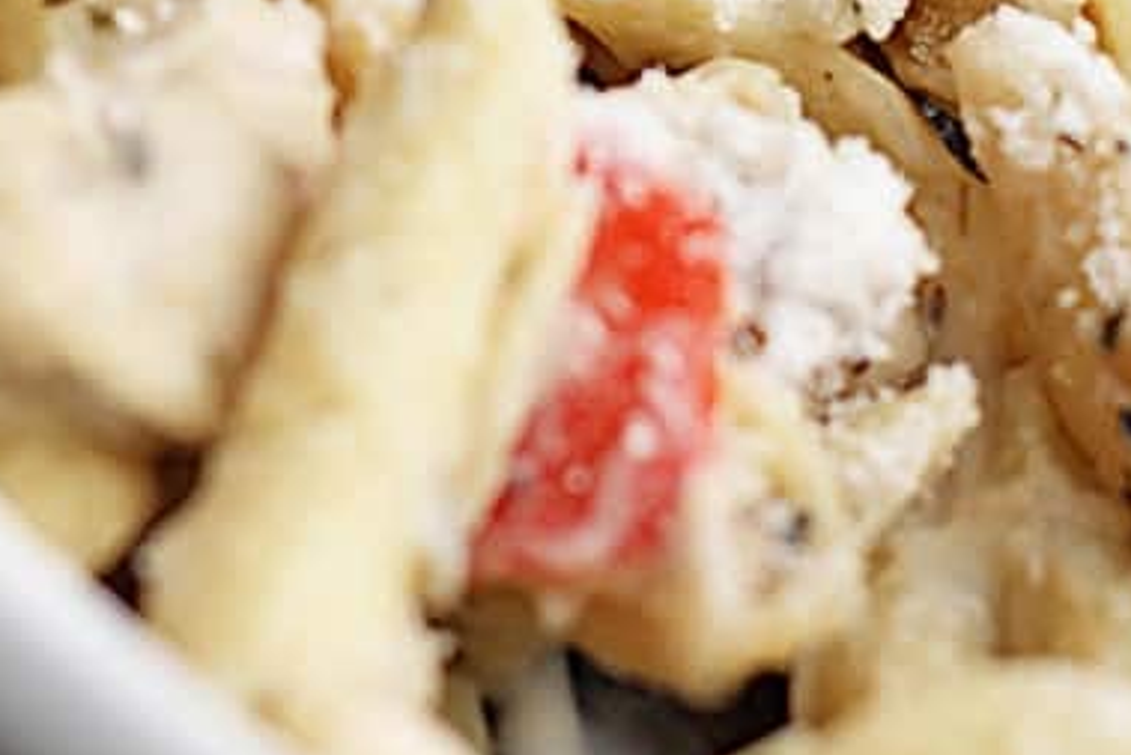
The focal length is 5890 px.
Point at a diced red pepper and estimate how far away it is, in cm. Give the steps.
Pixel: (619, 389)
Edge pixels: (562, 589), (678, 180)
Size in pixels = √((678 - 562)² + (589 - 180)²) = 425 px
True size ≈ 2.0 cm
Distance from the camera = focal length × true size / size in pixels = 5890 × 2.0 / 425 = 27.7 cm
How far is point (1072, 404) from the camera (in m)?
0.294
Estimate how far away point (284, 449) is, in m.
0.265
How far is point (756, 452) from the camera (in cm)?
28.1
